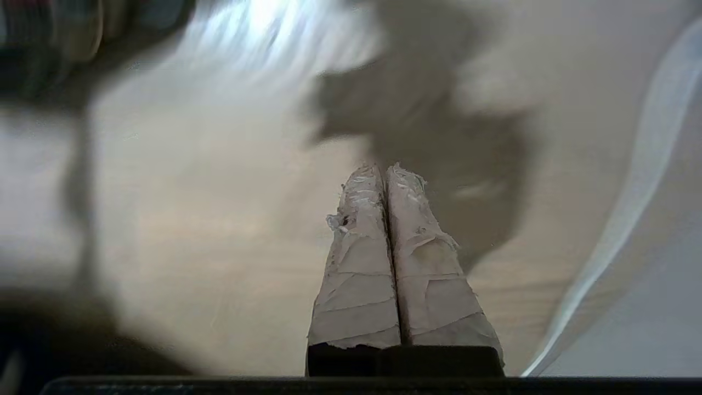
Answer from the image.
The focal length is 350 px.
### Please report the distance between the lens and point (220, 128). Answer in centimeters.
30.3 cm or so.

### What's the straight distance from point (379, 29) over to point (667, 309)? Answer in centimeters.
That's roughly 46.2 cm.

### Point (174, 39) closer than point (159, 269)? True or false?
True

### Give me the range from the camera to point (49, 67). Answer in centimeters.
Around 26.0 cm.

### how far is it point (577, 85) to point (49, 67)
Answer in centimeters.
42.5 cm or so.

